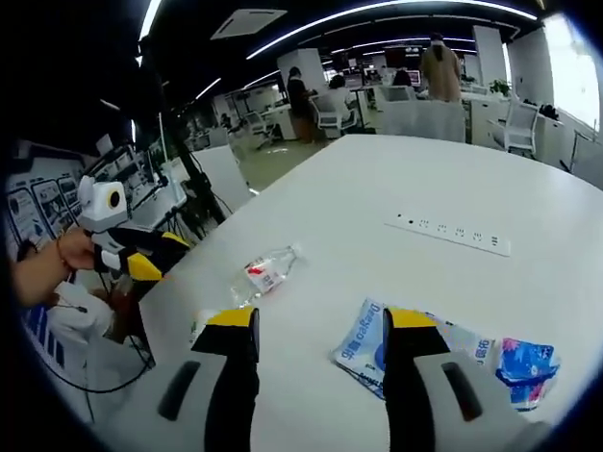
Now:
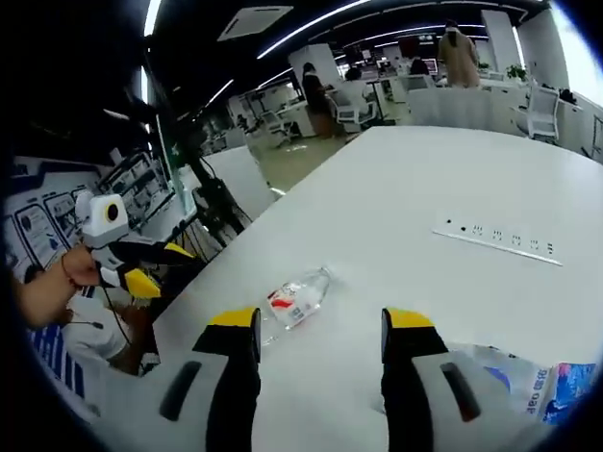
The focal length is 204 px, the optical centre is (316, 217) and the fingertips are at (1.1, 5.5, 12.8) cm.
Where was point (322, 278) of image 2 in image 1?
[289, 254]
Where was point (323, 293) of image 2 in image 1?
[289, 267]
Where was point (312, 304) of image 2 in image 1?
[279, 274]
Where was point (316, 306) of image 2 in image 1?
[283, 277]
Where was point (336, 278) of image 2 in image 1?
[301, 255]
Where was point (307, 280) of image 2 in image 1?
[276, 255]
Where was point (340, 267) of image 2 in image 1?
[306, 247]
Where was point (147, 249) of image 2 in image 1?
[145, 236]
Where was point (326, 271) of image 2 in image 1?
[293, 249]
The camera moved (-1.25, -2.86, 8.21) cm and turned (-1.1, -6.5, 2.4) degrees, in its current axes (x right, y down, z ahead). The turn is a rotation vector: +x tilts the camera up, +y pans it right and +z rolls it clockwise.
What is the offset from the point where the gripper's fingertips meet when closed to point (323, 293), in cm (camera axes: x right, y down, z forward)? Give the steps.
Match in image 1: (289, 267)
Lens distortion: too large to triangulate
Depth: about 29.3 cm
Right of the camera: about 1.0 cm
Down from the camera: about 11.5 cm
From the fingertips = (right, down, depth) - fingertips = (1.0, 11.5, 29.3) - (1.1, 5.5, 12.8) = (-0.1, 6.0, 16.5) cm
Is that point where the fingertips would close? no
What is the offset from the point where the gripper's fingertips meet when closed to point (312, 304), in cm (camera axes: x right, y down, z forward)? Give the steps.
Match in image 1: (279, 274)
Lens distortion: too large to triangulate
Depth: about 27.2 cm
Right of the camera: about -0.7 cm
Down from the camera: about 12.4 cm
From the fingertips = (right, down, depth) - fingertips = (-0.7, 12.4, 27.2) - (1.1, 5.5, 12.8) = (-1.8, 6.9, 14.4) cm
Is that point where the fingertips would close? no
